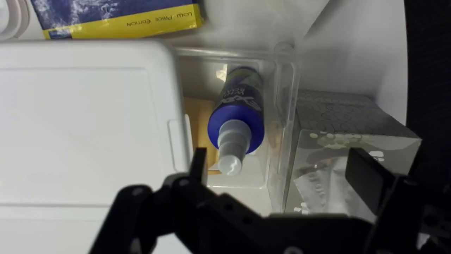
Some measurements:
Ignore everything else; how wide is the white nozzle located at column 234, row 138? About 2.3 centimetres.
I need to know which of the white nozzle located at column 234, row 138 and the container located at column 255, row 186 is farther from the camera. The container.
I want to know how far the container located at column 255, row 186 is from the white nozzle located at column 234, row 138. About 24.4 centimetres.
